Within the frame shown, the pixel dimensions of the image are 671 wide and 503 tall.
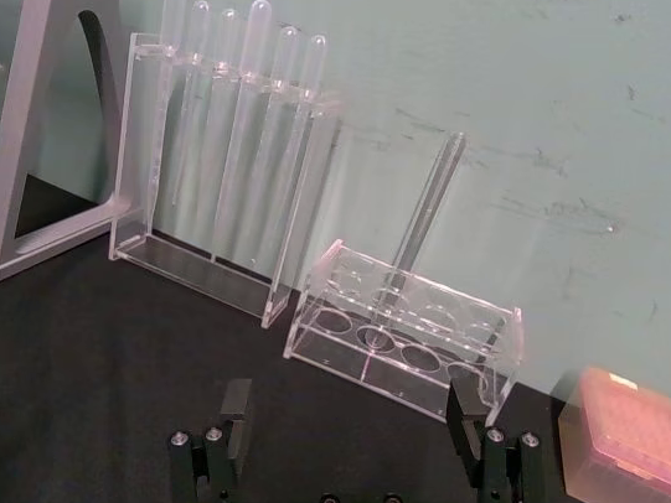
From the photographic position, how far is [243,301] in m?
0.411

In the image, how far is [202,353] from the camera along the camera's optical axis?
1.139ft

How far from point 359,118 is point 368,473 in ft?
0.842

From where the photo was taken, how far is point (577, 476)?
32.2cm

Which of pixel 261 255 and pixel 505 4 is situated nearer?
pixel 505 4

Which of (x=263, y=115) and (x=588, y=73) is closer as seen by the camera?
(x=588, y=73)

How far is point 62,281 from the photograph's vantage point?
37.3cm

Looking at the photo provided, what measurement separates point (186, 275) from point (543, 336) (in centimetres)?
30.3

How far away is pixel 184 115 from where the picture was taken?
417 millimetres

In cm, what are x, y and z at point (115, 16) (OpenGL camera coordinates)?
(-16.8, 18.0, -36.3)

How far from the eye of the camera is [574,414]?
35.8 cm

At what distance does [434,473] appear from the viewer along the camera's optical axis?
31.4 centimetres

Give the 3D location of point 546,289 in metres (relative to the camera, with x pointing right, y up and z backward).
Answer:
(0.166, -0.030, -0.386)

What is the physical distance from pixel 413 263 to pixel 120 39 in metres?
0.297

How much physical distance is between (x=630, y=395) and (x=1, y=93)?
1.855 feet

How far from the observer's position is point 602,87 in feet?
1.071

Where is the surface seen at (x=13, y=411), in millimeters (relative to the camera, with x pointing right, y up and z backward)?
(-179, -89, -268)

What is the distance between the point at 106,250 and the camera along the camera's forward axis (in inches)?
16.72

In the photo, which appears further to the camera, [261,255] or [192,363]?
[261,255]

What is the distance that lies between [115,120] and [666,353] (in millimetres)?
485

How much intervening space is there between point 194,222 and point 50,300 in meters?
0.150
